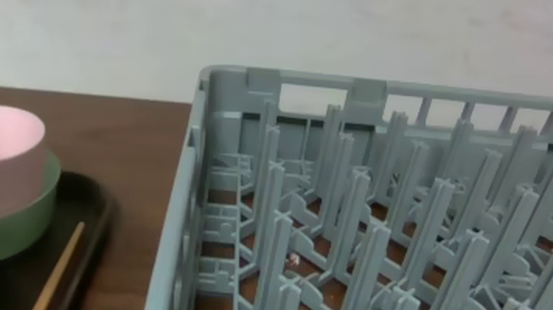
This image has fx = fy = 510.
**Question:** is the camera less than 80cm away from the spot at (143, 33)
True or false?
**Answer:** True.

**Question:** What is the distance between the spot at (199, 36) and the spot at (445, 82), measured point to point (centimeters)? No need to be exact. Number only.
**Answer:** 29

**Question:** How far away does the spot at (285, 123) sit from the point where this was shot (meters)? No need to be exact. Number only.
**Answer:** 0.46

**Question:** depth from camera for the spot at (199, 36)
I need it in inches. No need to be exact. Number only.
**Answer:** 22

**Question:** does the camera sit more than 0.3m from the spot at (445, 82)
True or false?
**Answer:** True.

